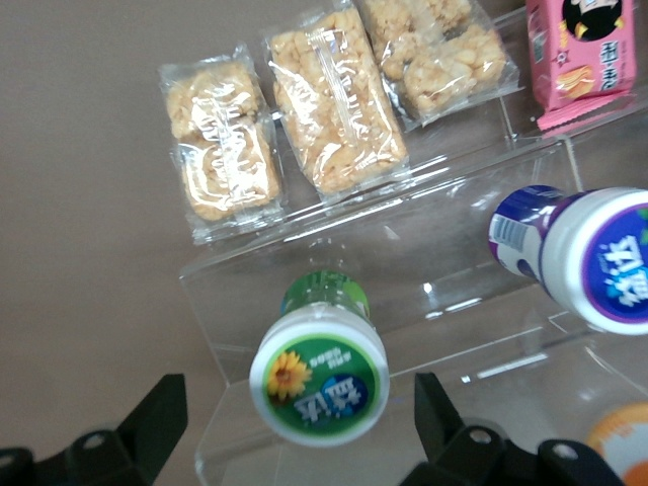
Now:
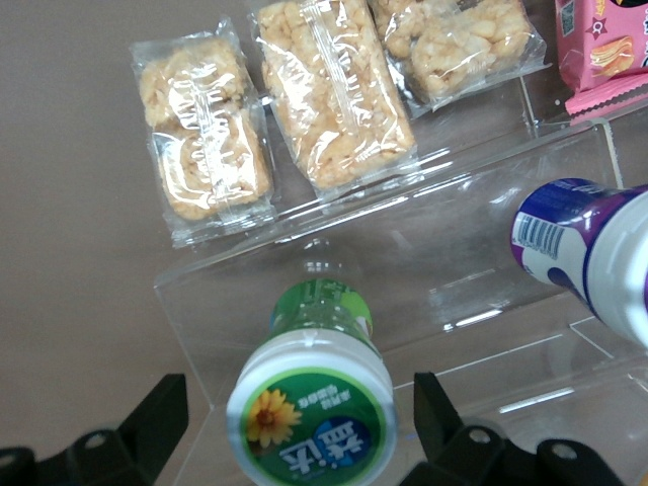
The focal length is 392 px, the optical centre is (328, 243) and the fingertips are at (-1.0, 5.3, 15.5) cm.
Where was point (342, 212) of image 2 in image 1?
[343, 213]
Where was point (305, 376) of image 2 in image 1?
[315, 341]
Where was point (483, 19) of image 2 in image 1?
[465, 48]
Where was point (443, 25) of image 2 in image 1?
[432, 53]
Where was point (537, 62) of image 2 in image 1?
[512, 85]
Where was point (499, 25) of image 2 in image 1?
[479, 54]
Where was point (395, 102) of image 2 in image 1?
[390, 119]
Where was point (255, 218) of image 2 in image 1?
[266, 219]
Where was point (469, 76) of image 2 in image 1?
[453, 97]
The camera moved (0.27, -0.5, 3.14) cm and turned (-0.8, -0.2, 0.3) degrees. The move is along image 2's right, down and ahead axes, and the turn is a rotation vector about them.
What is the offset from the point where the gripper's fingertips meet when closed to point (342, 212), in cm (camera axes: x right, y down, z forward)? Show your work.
In image 1: (343, 213)
Lens distortion: small
Corrected for the turn = (343, 213) rotated by (0.8, 0.2, -0.3) degrees = (344, 207)
Shift in y = 207 − 212 = -5 px, too small to triangulate
Depth by eye ≈ 26.6 cm
Right of the camera = (x − centre x) × depth ÷ focal length = (342 − 328) × 26.6 ÷ 392 = 1.0 cm
Down from the camera = (y − centre y) × depth ÷ focal length = (212 − 243) × 26.6 ÷ 392 = -2.1 cm
From the fingertips = (right, down, depth) − fingertips = (1.0, -2.1, 26.6) − (-1.0, 5.3, 15.5) = (2.0, -7.4, 11.1) cm
Between the fingers? no
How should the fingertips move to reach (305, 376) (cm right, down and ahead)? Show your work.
In image 1: (315, 341)
Lens distortion: small
Corrected for the turn = (315, 341) rotated by (0.8, 0.2, -0.3) degrees = (317, 335)
Shift in y = 335 − 376 = -41 px
Pixels from centre = 335 − 243 = 92 px
Depth = (focal length × move down − pixels from centre × move ahead) ÷ shift = (392 × (-0.5) − 92 × 3.14) ÷ (-41) = (-196 − 288.88) ÷ (-41) = -484.88 ÷ (-41) = 11.8 cm
Right of the camera = (x − centre x) × depth ÷ focal length = (305 − 328) × 11.8 ÷ 392 = -0.7 cm
Down from the camera = (y − centre y) × depth ÷ focal length = (376 − 243) × 11.8 ÷ 392 = 4.0 cm
From the fingertips = (right, down, depth) − fingertips = (-0.7, 4.0, 11.8) − (-1.0, 5.3, 15.5) = (0.3, -1.3, -3.7) cm
Between the fingers? maybe
